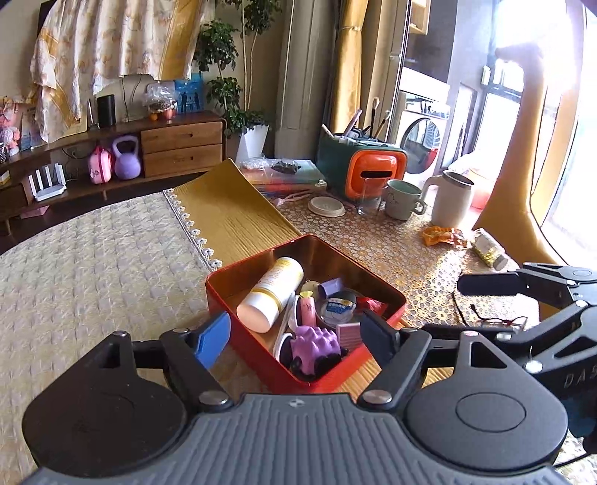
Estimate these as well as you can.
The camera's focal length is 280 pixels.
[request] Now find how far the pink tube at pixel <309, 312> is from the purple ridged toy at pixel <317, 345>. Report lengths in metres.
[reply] 0.063 meters.
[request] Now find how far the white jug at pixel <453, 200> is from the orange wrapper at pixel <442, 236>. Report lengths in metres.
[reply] 0.091 meters.
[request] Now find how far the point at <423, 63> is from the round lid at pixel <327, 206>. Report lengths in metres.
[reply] 1.799 meters.
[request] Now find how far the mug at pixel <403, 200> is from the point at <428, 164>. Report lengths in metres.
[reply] 1.926 meters.
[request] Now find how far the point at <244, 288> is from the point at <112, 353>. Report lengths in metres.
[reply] 0.311 meters.
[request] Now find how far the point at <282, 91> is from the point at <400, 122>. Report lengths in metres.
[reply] 0.834 meters.
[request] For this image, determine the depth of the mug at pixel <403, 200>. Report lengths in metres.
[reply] 0.596 meters.
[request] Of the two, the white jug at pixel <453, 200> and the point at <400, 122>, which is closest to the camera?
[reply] The white jug at pixel <453, 200>.
